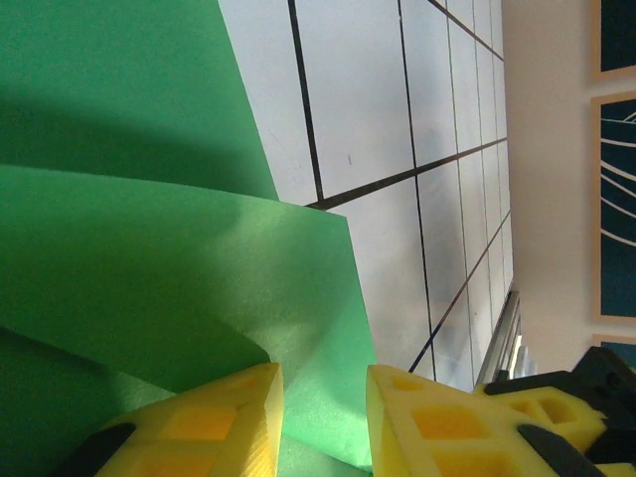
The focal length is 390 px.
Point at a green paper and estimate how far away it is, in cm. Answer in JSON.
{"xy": [160, 282], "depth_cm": 7.1}
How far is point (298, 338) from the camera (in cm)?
9.9
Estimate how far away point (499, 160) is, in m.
0.47
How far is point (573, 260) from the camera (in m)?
0.58
